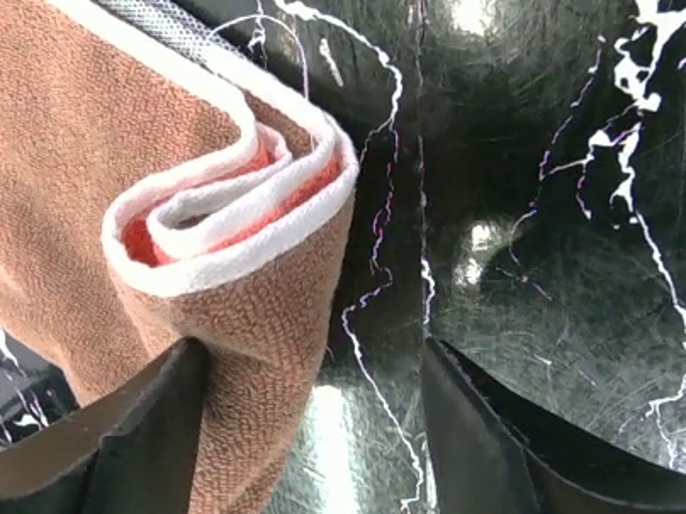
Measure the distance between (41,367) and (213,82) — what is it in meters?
0.188

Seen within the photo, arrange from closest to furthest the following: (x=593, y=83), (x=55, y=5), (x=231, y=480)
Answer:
(x=593, y=83)
(x=231, y=480)
(x=55, y=5)

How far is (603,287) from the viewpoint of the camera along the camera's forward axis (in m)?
0.145

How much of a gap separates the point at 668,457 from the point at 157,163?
144 millimetres

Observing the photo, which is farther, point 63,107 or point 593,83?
point 63,107

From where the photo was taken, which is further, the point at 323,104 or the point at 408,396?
the point at 408,396

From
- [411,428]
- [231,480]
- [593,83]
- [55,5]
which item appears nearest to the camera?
[593,83]

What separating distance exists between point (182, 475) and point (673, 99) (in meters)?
0.114

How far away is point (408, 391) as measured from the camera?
0.611 ft

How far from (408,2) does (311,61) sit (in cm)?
2.8

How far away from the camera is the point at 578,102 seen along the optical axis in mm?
131

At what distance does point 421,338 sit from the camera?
0.176 m

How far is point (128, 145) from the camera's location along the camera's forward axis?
17.5cm

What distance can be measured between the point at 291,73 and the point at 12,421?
0.266 m

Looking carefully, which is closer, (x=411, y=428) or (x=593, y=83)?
(x=593, y=83)

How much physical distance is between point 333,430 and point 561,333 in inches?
3.34

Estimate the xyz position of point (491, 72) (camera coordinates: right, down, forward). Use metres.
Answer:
(0.030, -0.037, 0.136)

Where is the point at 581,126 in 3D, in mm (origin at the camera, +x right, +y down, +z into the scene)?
(47, -26, 132)

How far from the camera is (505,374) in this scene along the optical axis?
0.168 metres

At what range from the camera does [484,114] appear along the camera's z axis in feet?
0.462

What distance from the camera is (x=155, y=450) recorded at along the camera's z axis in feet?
0.339

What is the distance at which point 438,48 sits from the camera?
139mm

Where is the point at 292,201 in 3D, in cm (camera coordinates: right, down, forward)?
(-1.0, -1.1, 13.2)
